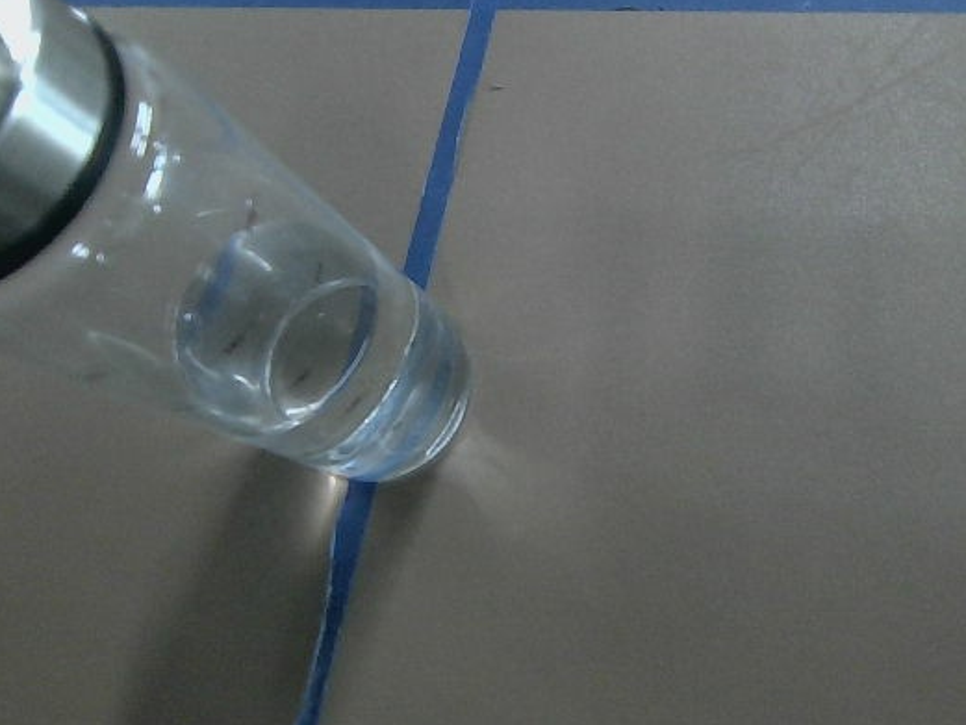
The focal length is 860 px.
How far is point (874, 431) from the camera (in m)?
0.236
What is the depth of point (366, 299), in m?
0.202
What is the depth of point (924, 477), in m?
0.230
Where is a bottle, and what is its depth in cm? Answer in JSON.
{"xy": [151, 258], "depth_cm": 14.0}
